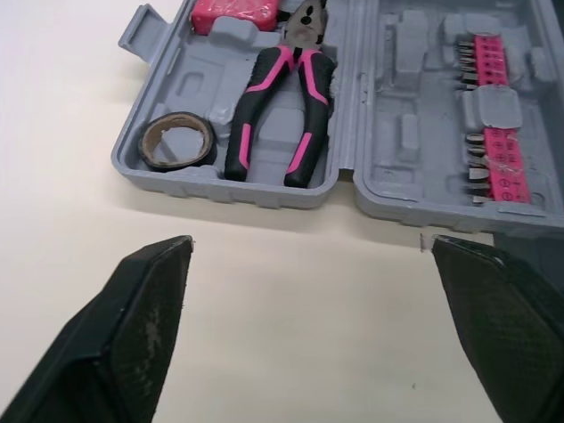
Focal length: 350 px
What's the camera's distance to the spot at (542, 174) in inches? Around 7.3 in
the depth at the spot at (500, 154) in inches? Around 7.1 in
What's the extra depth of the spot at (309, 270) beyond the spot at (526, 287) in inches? Around 4.3 in
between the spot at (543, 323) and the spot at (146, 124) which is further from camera The spot at (146, 124)
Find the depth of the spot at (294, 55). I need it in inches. Around 8.9 in
